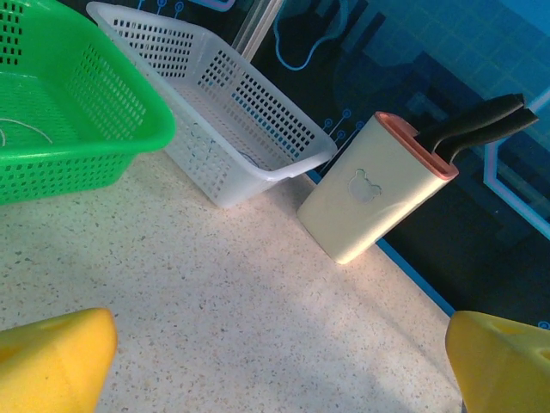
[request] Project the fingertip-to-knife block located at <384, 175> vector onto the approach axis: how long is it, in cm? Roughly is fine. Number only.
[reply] 35
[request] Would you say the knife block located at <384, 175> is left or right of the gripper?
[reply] right
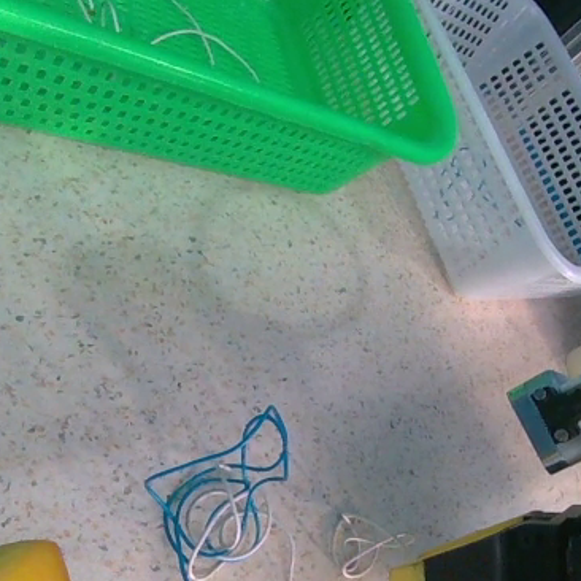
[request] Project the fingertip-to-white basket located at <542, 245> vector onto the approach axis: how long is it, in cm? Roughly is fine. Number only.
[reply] 33
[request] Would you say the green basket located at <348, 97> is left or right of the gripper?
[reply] left
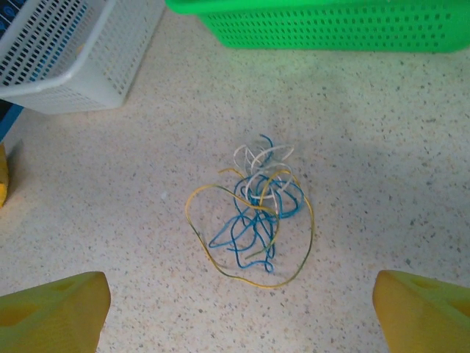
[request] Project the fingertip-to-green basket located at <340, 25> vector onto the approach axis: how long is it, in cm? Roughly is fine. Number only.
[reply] 25
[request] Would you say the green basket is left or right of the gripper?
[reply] right
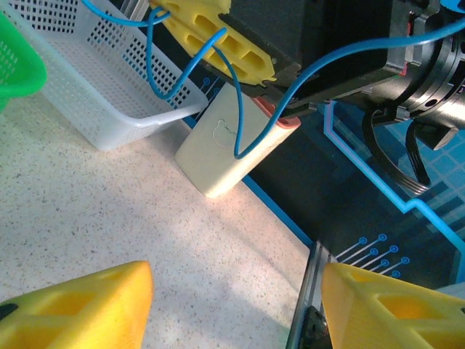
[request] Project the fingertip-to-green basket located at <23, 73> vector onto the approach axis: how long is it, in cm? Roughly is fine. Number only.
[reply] 28
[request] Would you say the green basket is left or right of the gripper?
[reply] left
